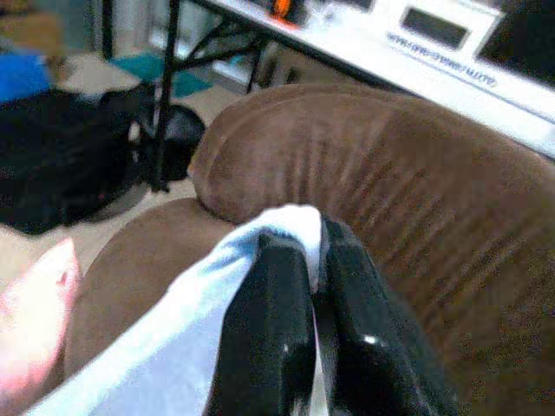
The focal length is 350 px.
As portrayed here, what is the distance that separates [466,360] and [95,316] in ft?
1.819

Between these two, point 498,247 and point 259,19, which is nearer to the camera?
point 498,247

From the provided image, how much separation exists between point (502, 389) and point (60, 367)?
2.002 feet

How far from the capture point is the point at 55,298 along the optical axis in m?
0.575

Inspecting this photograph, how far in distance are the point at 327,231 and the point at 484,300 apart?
1.832ft

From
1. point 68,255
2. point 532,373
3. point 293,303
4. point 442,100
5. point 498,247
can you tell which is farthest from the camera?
point 442,100

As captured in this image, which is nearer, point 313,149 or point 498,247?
point 498,247

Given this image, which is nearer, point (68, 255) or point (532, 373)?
point (532, 373)

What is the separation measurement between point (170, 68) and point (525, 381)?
106.2 cm

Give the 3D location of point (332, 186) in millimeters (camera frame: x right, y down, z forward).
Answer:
(116, -37, 722)

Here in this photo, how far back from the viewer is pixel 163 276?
0.595 m

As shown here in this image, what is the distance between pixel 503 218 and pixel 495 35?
1.031 meters

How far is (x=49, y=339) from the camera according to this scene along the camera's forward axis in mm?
523

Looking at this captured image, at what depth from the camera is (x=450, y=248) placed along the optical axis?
0.591 meters

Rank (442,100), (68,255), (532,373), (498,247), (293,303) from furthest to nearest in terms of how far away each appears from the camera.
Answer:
1. (442,100)
2. (68,255)
3. (498,247)
4. (532,373)
5. (293,303)

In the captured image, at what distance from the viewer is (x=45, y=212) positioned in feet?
3.324

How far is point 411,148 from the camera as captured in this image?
66.5 cm

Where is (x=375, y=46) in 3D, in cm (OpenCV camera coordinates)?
(28.5, -44.9, 100.2)

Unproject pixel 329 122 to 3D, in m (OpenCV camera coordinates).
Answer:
(0.106, -0.163, 0.703)

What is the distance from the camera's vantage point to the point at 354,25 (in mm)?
1109

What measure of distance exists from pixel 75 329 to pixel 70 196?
0.652 m

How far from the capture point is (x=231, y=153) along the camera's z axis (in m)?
0.703

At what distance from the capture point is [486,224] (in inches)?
22.38
